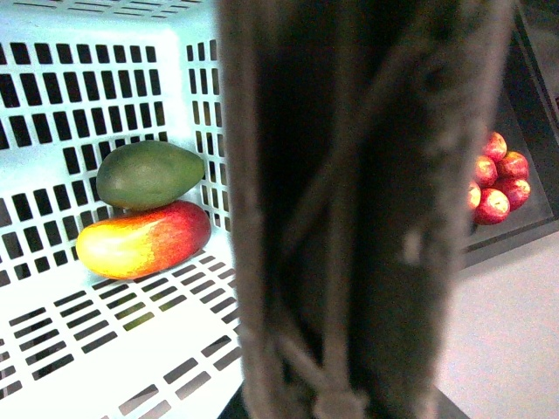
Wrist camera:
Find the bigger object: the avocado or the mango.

The mango is the bigger object.

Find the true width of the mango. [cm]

Maybe 5.2 cm.

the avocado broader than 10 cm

Nope

